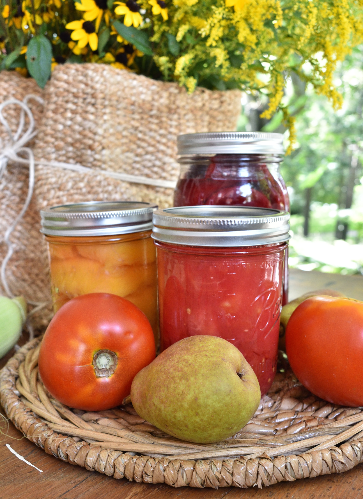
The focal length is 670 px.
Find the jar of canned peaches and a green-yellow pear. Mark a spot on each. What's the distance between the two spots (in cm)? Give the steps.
Jar of canned peaches: at (103, 253), depth: about 49.9 cm
Green-yellow pear: at (198, 389), depth: about 38.2 cm
Offset across the image: about 10.3 cm
Depth offset = 49.9 - 38.2 = 11.7 cm
Straight-line distance = sqrt(offset across the image^2 + depth offset^2) = sqrt(10.3^2 + 11.7^2) = 15.6 cm
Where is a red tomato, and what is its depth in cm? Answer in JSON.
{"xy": [95, 350], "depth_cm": 43.1}
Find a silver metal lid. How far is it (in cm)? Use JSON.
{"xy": [220, 225], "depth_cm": 42.3}
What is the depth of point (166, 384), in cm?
39.5
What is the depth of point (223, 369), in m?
0.388
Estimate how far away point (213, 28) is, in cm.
53.5
